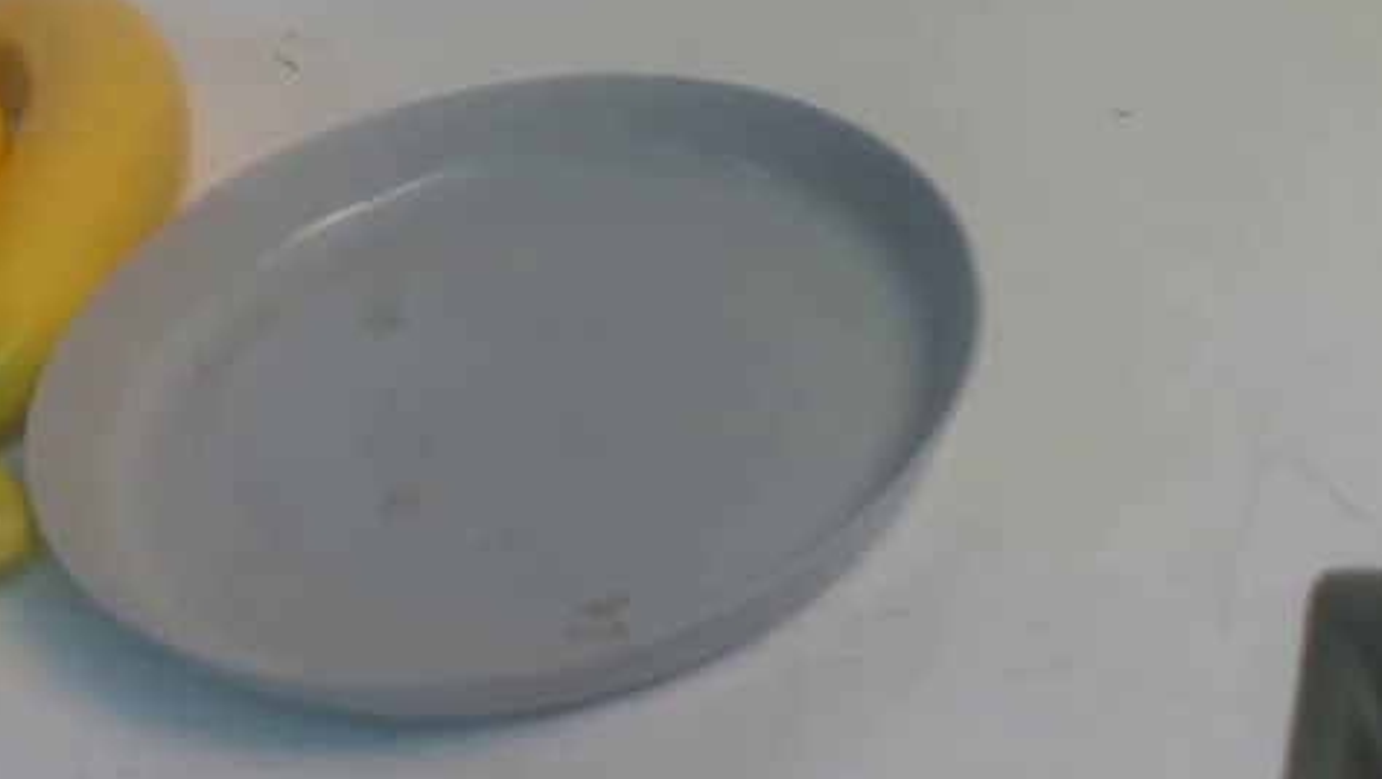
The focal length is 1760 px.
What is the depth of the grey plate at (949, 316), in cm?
34.4
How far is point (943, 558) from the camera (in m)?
0.318
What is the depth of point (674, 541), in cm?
32.5
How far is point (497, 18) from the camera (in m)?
0.495
